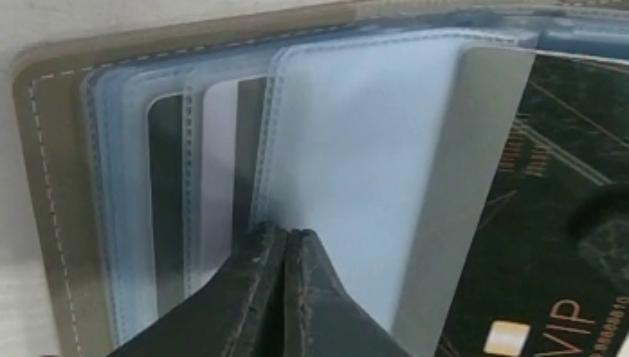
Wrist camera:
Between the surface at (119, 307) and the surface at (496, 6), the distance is 0.093 m.
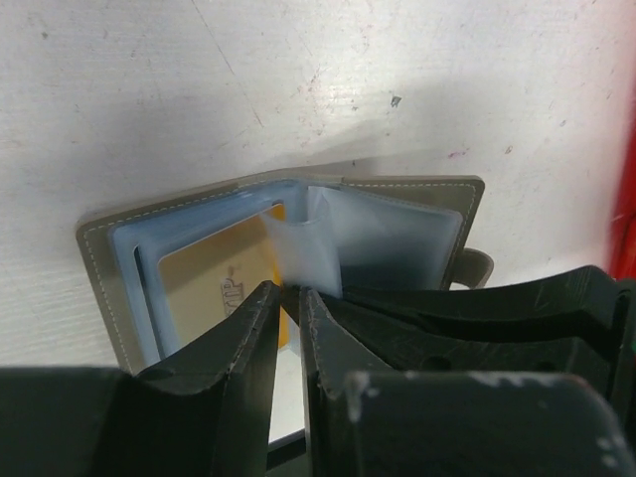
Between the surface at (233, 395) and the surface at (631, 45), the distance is 0.294 m.
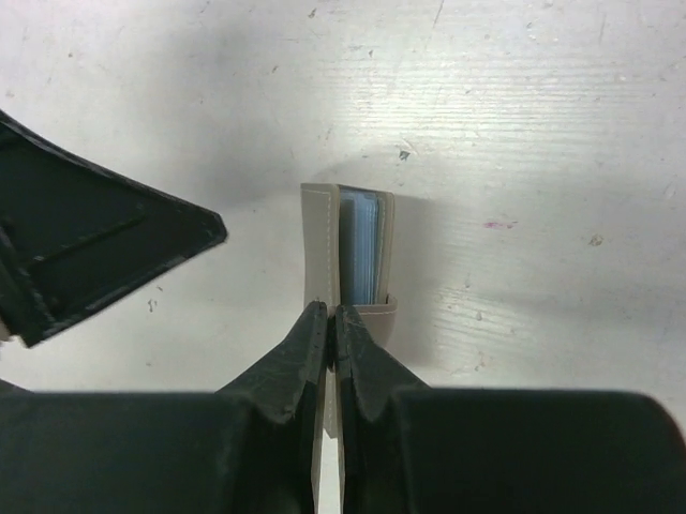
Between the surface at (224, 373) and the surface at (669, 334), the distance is 0.242 m.
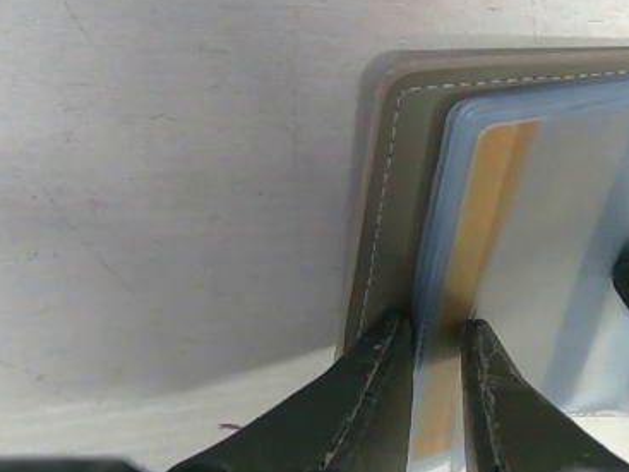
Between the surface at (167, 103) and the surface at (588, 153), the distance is 0.078 m.
